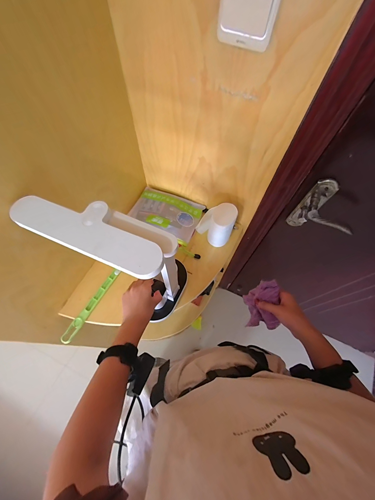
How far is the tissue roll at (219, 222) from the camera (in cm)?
68.4
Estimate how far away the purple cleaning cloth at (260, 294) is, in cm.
52.5
